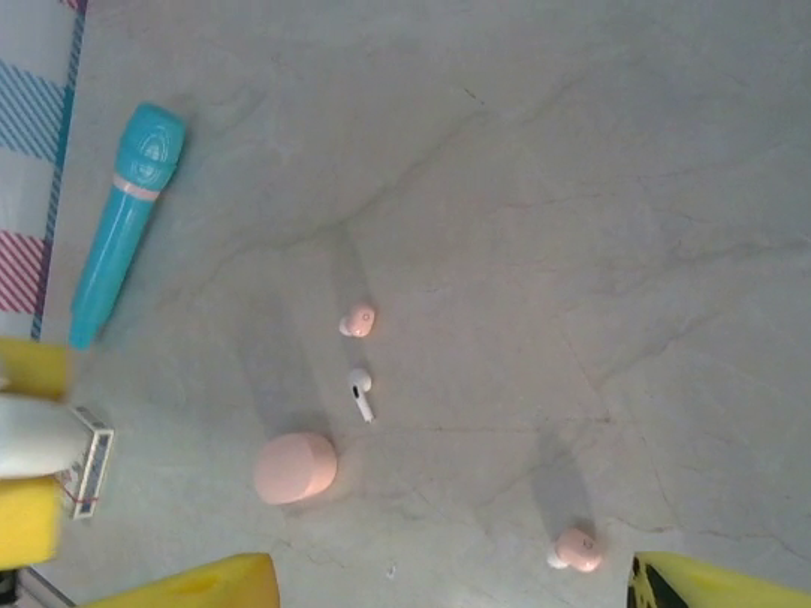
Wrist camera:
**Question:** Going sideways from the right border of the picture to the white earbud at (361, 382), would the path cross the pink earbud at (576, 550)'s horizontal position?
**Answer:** yes

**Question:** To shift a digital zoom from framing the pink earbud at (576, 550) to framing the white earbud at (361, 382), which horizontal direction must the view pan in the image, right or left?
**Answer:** left

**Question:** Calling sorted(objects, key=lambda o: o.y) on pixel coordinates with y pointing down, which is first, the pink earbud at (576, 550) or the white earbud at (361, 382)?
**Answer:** the white earbud

